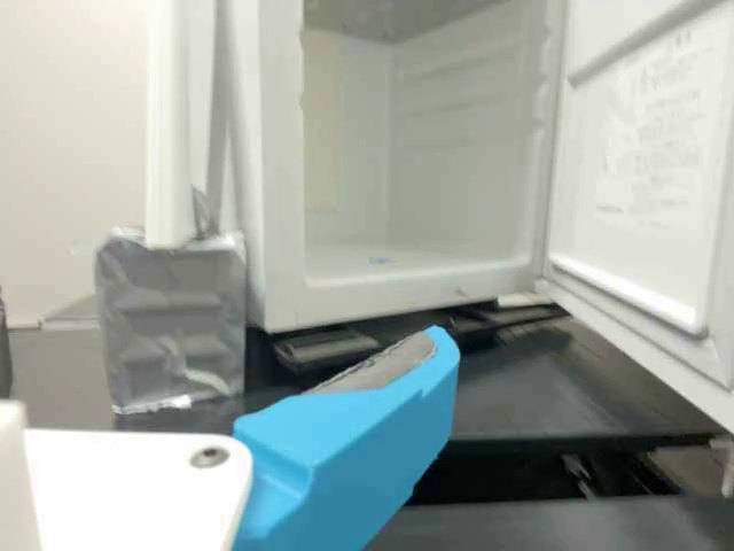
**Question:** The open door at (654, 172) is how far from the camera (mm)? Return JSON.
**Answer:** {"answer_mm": 322}

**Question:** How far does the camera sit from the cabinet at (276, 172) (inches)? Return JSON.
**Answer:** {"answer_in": 14.6}

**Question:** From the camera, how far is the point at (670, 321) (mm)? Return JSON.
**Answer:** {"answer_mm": 284}

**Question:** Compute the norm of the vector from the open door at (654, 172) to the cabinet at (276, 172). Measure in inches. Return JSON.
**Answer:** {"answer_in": 10.1}

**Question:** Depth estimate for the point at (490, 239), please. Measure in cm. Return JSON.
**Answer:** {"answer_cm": 58.8}

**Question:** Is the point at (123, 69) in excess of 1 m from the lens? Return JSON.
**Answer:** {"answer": false}

